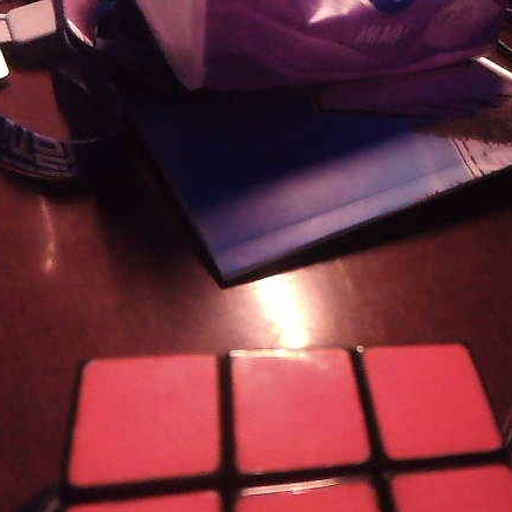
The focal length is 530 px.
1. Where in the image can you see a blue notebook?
column 322, row 176
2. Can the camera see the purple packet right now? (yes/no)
yes
